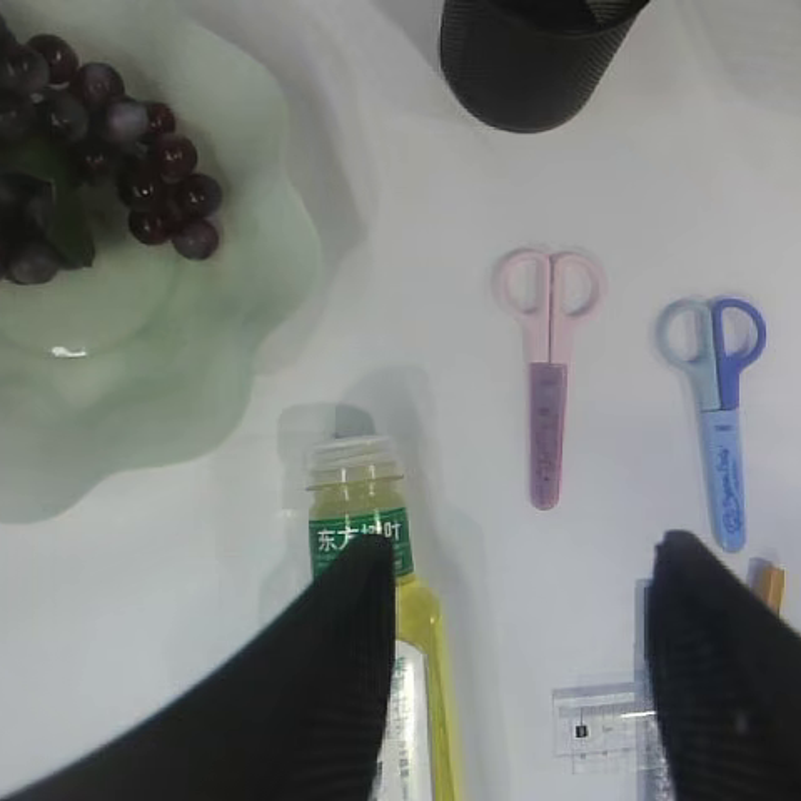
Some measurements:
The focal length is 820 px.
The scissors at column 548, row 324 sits 27.8 centimetres from the gripper's fingertips.
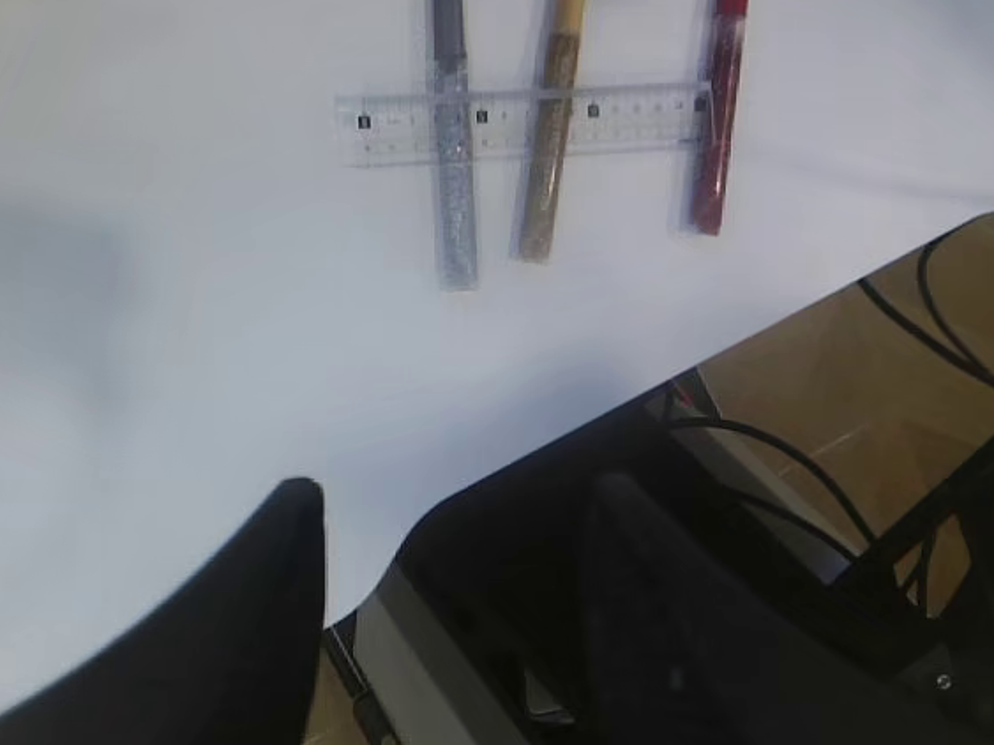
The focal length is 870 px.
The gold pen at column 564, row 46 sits 29.5 centimetres from the gripper's fingertips.
